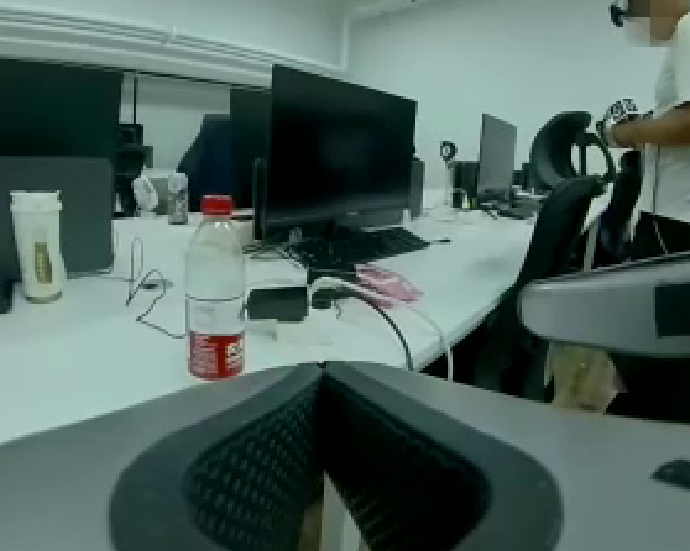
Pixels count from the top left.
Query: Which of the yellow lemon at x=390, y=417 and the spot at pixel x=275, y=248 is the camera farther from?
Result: not visible
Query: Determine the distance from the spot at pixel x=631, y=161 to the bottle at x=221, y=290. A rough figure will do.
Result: around 10 ft
